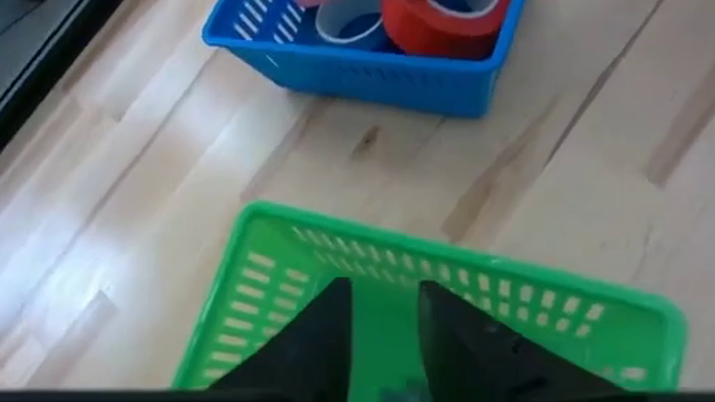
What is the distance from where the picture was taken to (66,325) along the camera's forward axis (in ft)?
0.86

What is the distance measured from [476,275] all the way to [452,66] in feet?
0.26

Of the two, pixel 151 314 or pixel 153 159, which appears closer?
pixel 151 314

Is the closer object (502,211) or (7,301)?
(502,211)

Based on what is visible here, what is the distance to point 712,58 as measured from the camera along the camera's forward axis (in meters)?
0.20

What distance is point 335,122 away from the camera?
25.1 centimetres

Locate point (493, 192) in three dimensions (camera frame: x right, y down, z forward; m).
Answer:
(0.062, -0.004, 0.206)

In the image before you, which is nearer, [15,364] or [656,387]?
[656,387]

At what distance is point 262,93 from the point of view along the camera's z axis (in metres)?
0.28

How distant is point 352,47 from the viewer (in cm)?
23.5

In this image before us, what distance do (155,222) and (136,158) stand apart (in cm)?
5.6

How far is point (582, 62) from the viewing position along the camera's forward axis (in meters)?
0.21

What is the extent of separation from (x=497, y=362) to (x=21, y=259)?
13.63 inches

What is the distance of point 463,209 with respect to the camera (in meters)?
0.21

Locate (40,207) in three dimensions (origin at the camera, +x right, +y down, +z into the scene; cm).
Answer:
(-22.9, 0.5, 31.2)

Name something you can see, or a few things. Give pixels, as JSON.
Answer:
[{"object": "green basket", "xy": [450, 279]}]

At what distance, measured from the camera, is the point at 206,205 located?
260 millimetres

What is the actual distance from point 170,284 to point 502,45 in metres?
0.21
